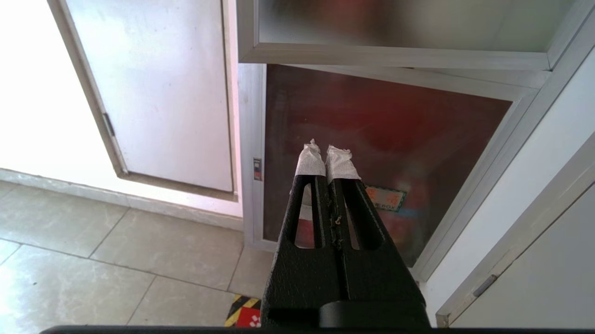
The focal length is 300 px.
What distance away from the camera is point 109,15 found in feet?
2.954

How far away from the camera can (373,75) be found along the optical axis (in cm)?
64.9

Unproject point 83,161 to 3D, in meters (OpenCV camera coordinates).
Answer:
(-0.923, -0.030, 1.278)

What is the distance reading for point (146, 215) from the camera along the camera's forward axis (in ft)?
4.536

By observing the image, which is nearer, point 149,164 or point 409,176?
point 409,176

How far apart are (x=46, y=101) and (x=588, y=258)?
1.589 m

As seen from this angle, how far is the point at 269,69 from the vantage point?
0.687 meters

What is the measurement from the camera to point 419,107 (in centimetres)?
66.7

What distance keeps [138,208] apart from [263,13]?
1258 mm

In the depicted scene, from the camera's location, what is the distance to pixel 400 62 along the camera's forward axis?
20.44 inches

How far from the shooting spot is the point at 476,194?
0.744 m

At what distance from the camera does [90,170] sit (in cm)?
130.5

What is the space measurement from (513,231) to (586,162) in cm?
19.5

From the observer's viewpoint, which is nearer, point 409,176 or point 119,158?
point 409,176

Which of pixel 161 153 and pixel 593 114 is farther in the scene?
pixel 161 153

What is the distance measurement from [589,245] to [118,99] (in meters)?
1.330

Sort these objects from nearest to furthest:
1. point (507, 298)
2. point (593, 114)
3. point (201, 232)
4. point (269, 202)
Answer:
point (593, 114) < point (507, 298) < point (269, 202) < point (201, 232)

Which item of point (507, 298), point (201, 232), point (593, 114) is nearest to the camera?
point (593, 114)

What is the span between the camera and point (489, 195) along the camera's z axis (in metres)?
0.727

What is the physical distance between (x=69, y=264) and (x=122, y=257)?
0.191 m

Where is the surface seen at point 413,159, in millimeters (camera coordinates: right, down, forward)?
(293, -23, 750)

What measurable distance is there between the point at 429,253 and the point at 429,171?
316 mm

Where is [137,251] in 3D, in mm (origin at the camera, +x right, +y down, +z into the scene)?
(-666, 346, 1240)
